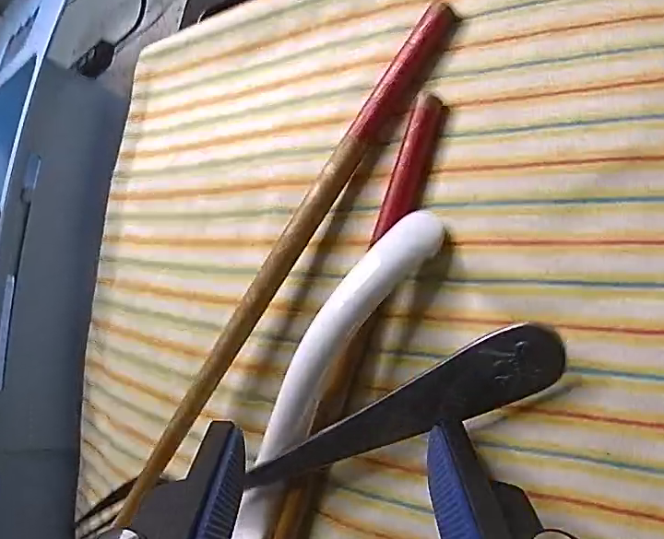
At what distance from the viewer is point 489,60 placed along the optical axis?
137 millimetres

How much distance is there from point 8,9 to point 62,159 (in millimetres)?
417

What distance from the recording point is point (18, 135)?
214 millimetres

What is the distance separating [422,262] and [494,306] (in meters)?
0.02

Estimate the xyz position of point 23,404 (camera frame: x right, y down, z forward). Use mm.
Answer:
(-139, 60, 225)

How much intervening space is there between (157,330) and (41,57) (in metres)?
0.13

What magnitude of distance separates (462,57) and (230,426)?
0.359 ft

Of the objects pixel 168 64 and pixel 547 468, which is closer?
pixel 547 468

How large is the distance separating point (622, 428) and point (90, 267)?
0.23 m

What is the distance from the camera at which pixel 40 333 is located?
9.10 inches

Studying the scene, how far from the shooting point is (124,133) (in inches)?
9.51

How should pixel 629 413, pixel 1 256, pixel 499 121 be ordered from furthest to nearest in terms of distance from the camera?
pixel 1 256 > pixel 499 121 > pixel 629 413

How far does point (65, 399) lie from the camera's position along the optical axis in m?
0.24

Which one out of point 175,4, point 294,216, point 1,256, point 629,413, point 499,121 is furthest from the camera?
point 175,4

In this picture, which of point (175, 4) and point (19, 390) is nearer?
point (19, 390)

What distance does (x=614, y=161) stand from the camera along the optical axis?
111mm

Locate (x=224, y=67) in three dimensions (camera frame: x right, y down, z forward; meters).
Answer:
(-0.041, -0.078, 0.209)

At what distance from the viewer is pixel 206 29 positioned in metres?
0.21

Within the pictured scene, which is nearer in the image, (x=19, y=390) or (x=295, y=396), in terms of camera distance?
(x=295, y=396)

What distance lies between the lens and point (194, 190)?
0.20 meters

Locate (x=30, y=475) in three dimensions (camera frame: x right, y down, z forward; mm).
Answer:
(-142, 96, 229)

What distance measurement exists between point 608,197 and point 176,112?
0.17m

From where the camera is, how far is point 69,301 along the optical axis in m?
0.24
